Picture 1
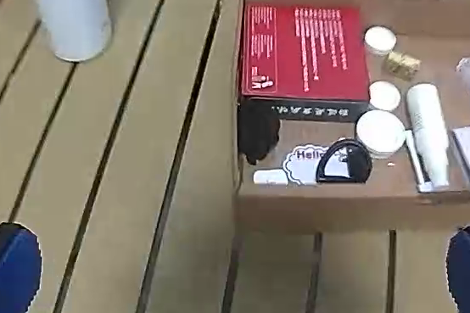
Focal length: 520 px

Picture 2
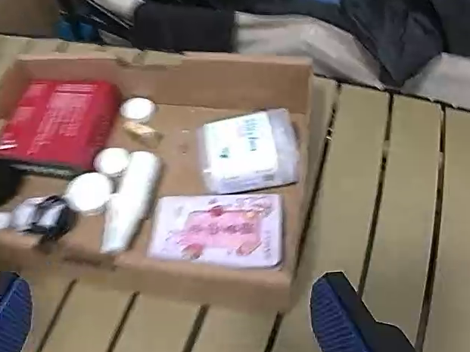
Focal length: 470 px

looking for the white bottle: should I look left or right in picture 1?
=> right
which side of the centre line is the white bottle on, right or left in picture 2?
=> left
